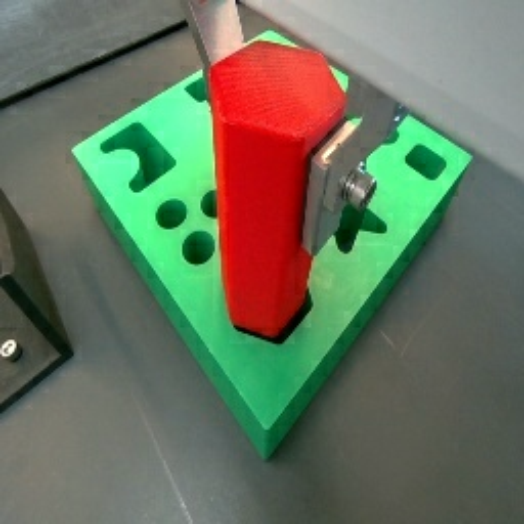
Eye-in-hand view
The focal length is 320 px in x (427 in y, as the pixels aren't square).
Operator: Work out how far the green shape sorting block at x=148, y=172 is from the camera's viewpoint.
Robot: 11.8in
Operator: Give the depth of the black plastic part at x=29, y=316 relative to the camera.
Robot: 7.4in
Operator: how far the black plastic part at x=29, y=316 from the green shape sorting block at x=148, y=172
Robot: 5.7in
